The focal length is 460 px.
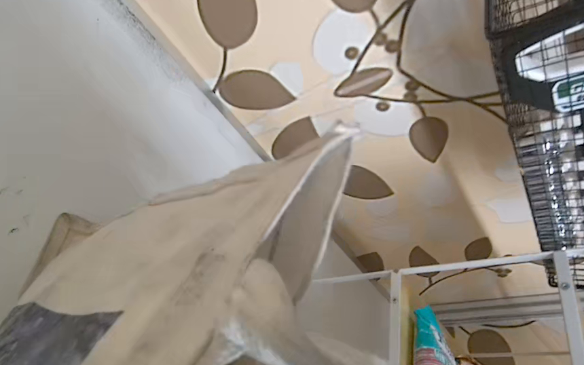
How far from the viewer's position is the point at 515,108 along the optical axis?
1.258ft

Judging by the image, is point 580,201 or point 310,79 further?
point 310,79

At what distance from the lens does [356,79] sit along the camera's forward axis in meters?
0.583

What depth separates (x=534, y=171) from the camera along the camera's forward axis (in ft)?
1.384

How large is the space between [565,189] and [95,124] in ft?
1.453

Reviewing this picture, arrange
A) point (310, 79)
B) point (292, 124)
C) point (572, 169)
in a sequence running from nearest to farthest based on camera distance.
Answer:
point (572, 169)
point (310, 79)
point (292, 124)

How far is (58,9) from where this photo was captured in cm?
42.5

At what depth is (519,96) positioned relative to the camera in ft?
1.231

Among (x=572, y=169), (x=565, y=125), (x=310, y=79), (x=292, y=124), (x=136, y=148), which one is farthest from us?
(x=292, y=124)

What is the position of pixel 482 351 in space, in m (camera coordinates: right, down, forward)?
(0.379, 0.321, 0.929)

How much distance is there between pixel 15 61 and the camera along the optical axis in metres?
0.376

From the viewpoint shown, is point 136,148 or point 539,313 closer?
point 136,148

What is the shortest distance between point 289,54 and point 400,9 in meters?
0.136

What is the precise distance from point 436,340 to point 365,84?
30.4cm

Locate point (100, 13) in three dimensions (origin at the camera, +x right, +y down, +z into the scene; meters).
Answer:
(-0.199, -0.162, 0.466)

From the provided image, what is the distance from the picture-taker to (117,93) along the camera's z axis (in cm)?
46.2

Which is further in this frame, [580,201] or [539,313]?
[539,313]

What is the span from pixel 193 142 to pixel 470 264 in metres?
0.346

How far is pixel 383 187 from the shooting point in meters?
0.733

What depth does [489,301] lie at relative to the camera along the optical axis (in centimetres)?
94.4

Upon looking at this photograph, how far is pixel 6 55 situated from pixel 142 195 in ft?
0.549

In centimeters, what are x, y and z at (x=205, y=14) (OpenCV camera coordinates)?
(-10.4, -18.3, 54.1)

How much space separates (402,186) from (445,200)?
0.239ft
